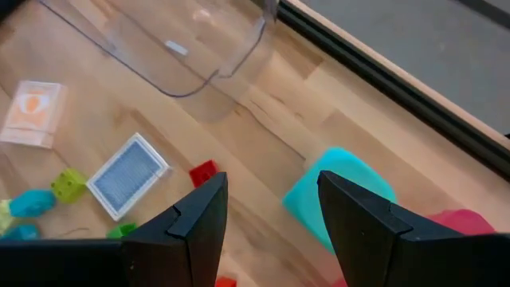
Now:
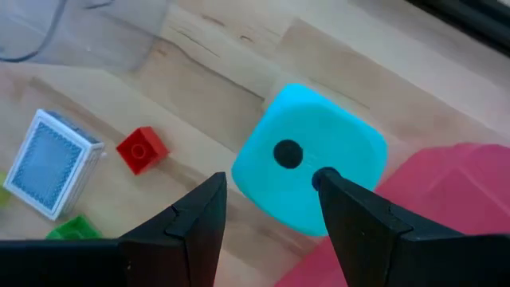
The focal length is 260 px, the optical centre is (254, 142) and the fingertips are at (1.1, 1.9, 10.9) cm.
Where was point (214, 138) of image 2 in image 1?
[263, 182]
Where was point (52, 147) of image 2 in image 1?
[138, 161]
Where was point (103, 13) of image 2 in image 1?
[209, 81]
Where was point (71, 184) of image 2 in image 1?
[141, 193]
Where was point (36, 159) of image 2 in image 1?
[121, 168]
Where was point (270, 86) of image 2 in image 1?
[311, 150]
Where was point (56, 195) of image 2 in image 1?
[126, 199]
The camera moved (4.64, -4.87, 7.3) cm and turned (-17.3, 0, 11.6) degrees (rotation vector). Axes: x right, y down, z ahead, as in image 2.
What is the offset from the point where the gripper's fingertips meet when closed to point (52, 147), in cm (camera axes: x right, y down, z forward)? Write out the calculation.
Same point in image 1: (138, 161)
Lens distortion: small
With the camera's turn undone = (138, 161) rotated by (17.3, 0, -11.6) degrees = (135, 106)
Parallax in x = 135 - 52 = 83 px
Pixels from centre = 135 - 254 = -119 px
Depth = (focal length * move right - pixels from centre * move ahead) / parallax = (260 * 4.64 - (-119) * 7.3) / 83 = (1206.4 - (-868.7)) / 83 = 2075.1 / 83 = 25.0 cm
Right of the camera: about -19.6 cm
Down from the camera: about 0.4 cm
From the fingertips = (right, down, depth) - fingertips = (-19.6, 0.4, 25.0) - (1.1, 1.9, 10.9) = (-20.7, -1.5, 14.1) cm
If I closed now, would that point be between the fingertips? no
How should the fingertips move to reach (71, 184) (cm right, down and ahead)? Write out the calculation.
Same point in image 1: (141, 193)
Lens distortion: small
With the camera's turn undone = (141, 193) rotated by (17.3, 0, -11.6) degrees = (148, 135)
Parallax in x = 148 - 71 = 77 px
Pixels from centre = 148 - 254 = -106 px
Depth = (focal length * move right - pixels from centre * move ahead) / parallax = (260 * 4.64 - (-106) * 7.3) / 77 = (1206.4 - (-773.8)) / 77 = 1980.2 / 77 = 25.7 cm
Right of the camera: about -18.4 cm
Down from the camera: about 4.2 cm
From the fingertips = (right, down, depth) - fingertips = (-18.4, 4.2, 25.7) - (1.1, 1.9, 10.9) = (-19.5, 2.3, 14.8) cm
If I closed now, would that point be between the fingertips? no
